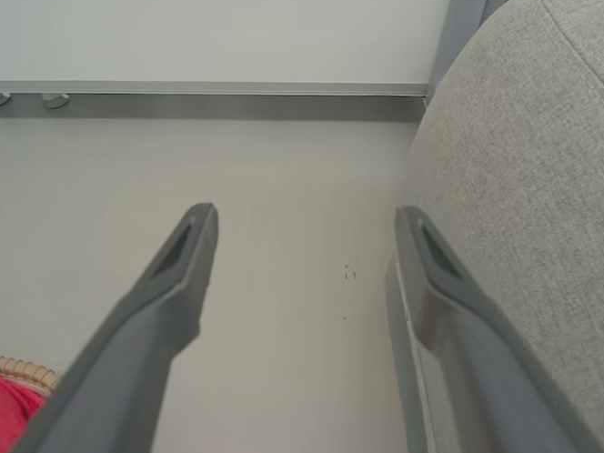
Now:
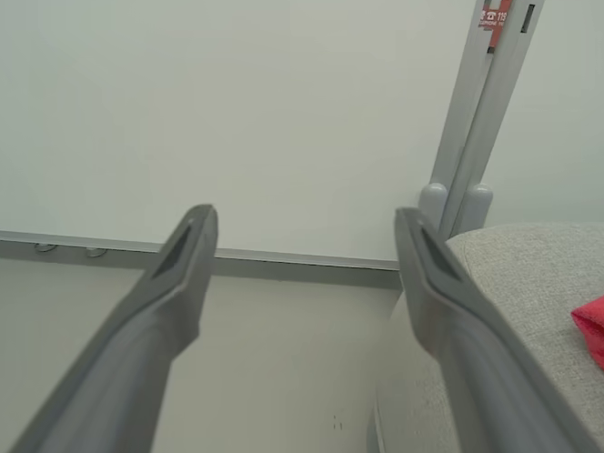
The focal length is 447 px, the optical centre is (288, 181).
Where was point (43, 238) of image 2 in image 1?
out of view
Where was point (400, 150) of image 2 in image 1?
out of view
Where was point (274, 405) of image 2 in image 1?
[274, 257]
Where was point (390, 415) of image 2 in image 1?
hidden
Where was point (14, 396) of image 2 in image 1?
out of view
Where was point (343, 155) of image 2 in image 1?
out of view
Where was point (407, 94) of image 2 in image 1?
out of view
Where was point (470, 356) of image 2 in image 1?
on the gripper
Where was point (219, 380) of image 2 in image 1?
hidden
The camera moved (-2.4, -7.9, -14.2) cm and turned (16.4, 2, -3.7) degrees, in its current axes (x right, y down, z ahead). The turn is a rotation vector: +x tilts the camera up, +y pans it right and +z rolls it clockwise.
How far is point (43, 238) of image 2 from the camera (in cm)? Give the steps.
In image 1: out of view, so can't triangulate
Depth by eye ≈ 75.2 cm
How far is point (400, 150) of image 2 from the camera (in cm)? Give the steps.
In image 1: out of view, so can't triangulate
Depth by eye ≈ 65.1 cm
